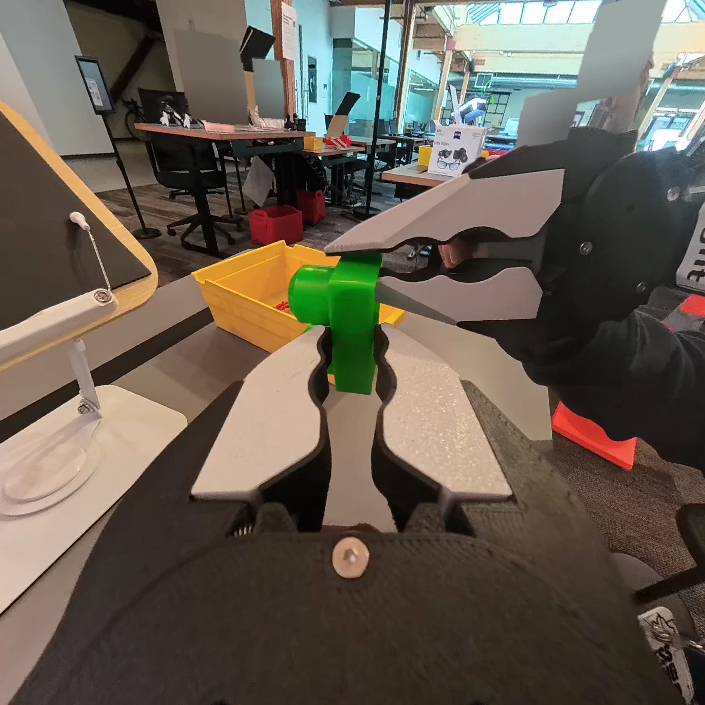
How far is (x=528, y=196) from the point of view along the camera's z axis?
0.404 ft

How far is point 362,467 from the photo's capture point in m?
0.338

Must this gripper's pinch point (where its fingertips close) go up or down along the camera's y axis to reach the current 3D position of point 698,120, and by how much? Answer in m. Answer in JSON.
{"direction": "up", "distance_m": 3.385}

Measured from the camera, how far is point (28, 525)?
0.269 metres

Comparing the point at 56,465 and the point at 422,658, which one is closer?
the point at 422,658

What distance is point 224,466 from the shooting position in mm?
68

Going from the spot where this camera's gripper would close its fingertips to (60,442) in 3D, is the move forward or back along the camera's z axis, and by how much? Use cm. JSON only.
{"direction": "forward", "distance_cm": 18.7}

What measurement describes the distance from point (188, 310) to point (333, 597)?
0.621 m

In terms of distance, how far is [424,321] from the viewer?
0.590 metres

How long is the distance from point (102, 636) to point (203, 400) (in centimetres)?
39.7

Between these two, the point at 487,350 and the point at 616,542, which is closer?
the point at 487,350

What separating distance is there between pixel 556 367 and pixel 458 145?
5.762 ft

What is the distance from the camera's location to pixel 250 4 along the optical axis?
468.4 cm

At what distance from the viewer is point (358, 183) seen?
471.6 centimetres

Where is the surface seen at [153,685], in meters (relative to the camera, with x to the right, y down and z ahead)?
(-0.025, 0.042, 0.037)

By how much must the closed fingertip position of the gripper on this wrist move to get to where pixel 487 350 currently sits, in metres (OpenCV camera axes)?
(0.241, 0.007, 0.386)

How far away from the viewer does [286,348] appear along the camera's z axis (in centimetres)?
10.9

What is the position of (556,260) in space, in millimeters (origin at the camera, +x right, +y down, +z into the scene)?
(97, -44, 141)

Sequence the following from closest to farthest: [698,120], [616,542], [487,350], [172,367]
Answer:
[172,367] → [487,350] → [616,542] → [698,120]

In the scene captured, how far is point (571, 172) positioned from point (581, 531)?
13.5cm

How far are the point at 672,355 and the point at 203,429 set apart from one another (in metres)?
0.325

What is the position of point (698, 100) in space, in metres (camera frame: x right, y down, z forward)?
(5.152, -3.747, 4.404)

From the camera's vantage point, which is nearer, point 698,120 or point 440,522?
point 440,522

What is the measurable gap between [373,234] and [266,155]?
12.400 feet

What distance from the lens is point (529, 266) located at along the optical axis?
13.9 centimetres

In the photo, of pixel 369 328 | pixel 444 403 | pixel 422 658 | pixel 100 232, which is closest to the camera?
pixel 422 658

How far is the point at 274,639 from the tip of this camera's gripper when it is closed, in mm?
114
